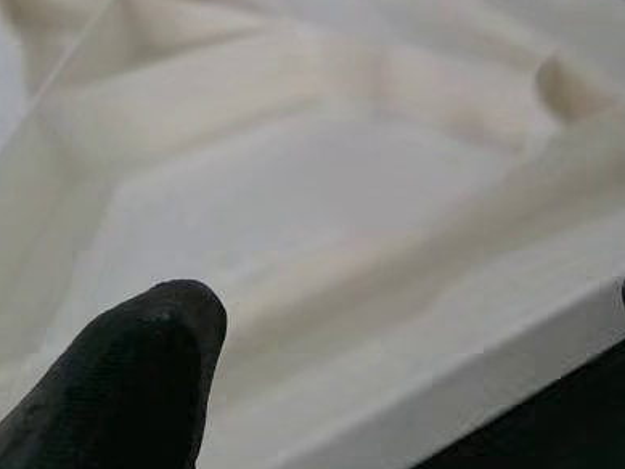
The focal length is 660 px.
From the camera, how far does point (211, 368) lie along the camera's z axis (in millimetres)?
95

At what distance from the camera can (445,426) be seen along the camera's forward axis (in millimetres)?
143

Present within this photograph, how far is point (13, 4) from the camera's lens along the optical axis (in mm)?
316

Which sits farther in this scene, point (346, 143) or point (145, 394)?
point (346, 143)

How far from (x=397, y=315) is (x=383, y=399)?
1.10 inches

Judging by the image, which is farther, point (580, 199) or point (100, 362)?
point (580, 199)

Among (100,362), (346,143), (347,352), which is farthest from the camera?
(346,143)

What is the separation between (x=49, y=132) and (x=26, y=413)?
181 millimetres

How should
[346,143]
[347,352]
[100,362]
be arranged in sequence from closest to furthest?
[100,362]
[347,352]
[346,143]

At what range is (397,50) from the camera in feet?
0.788

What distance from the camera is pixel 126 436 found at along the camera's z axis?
0.071 meters

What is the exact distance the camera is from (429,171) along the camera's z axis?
21.2cm

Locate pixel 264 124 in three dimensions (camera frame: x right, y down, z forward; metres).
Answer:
(-0.017, -0.041, 0.248)

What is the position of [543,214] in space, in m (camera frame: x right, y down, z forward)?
(0.066, -0.006, 0.180)

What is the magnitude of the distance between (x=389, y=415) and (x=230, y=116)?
0.145 m

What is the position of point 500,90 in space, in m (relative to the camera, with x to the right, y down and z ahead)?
(0.064, -0.049, 0.216)

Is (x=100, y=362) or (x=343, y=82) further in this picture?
(x=343, y=82)

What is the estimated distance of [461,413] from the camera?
143 mm

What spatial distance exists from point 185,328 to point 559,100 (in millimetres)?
168

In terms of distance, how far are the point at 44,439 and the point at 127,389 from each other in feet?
0.033

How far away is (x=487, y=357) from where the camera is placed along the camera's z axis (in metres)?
0.140

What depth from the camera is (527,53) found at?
23.7cm
